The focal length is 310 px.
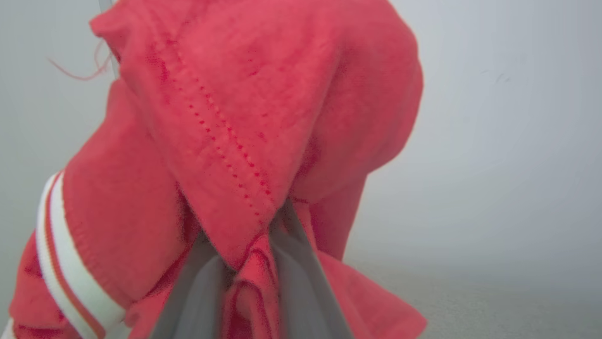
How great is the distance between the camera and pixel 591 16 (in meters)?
0.43

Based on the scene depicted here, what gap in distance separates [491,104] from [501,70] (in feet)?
0.17

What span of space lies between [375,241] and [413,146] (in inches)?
8.04

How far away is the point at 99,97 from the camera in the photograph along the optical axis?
1.732 feet

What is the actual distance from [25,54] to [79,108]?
0.12 m

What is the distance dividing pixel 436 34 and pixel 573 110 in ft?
0.74

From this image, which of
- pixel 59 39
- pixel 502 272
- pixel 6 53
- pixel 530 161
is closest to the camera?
pixel 6 53

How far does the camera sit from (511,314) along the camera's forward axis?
0.41m

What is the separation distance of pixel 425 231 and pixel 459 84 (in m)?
0.26

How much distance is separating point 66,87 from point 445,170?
2.112 feet

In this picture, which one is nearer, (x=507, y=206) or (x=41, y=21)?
(x=41, y=21)

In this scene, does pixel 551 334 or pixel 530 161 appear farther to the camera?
pixel 530 161

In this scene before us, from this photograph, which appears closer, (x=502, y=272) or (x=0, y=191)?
(x=0, y=191)

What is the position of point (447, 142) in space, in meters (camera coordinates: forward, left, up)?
(0.525, -0.234, 0.043)

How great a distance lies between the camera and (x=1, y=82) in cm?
36.1

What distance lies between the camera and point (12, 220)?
0.39 m

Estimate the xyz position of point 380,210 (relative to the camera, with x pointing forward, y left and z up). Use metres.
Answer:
(0.595, -0.147, -0.075)

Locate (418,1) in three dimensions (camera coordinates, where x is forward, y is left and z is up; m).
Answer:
(0.459, -0.168, 0.241)

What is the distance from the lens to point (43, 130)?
0.43m

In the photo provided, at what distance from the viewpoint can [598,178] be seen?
50.0 cm

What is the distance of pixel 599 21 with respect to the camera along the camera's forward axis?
0.43m

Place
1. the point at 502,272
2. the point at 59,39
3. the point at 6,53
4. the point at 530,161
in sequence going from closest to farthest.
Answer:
1. the point at 6,53
2. the point at 59,39
3. the point at 530,161
4. the point at 502,272

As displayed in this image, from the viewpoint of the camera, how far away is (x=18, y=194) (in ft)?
1.31
